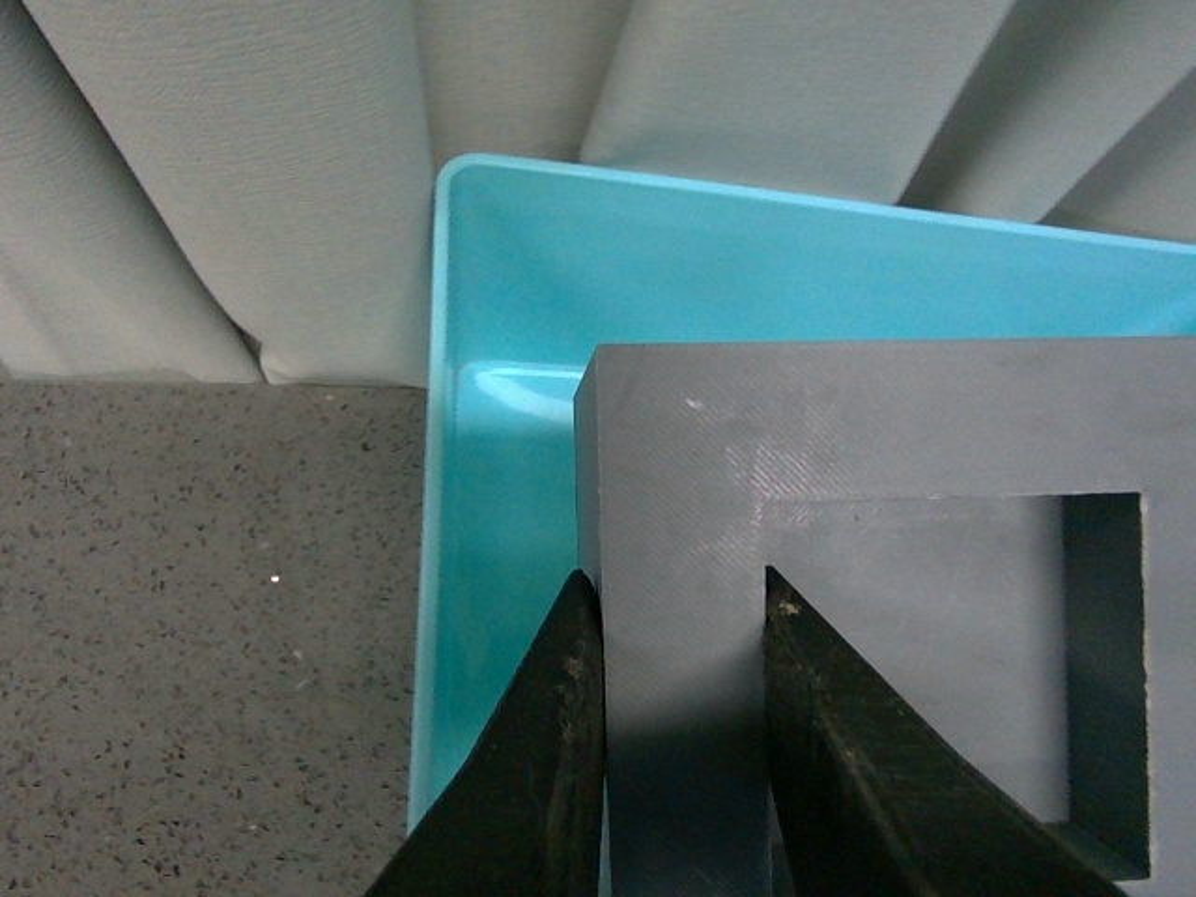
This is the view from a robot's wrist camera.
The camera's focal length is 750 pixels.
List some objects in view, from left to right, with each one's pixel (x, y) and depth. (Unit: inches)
- gray curtain: [191, 189], 6.9 in
- turquoise plastic tray: [539, 266], 10.0 in

